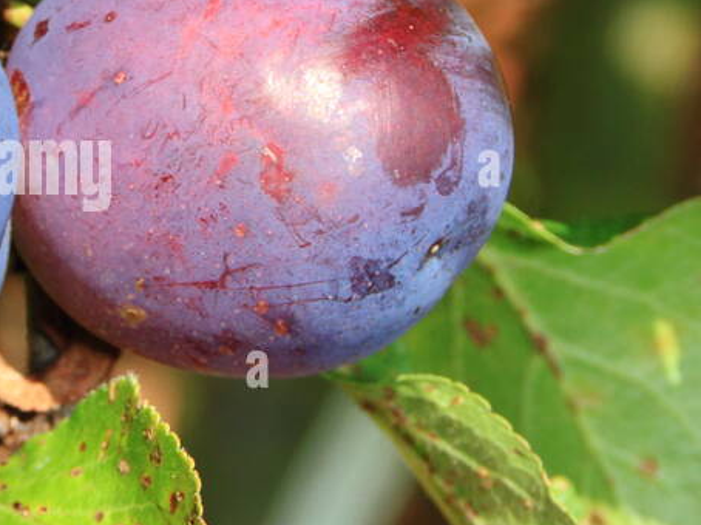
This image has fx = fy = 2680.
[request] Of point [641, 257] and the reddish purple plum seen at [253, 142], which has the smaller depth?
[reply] Pretty sure it's the reddish purple plum seen at [253, 142].
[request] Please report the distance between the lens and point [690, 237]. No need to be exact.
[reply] Somewhere near 0.29 meters.
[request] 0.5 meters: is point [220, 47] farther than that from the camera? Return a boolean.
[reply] false
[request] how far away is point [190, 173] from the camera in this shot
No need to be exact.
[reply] That's 0.22 meters.
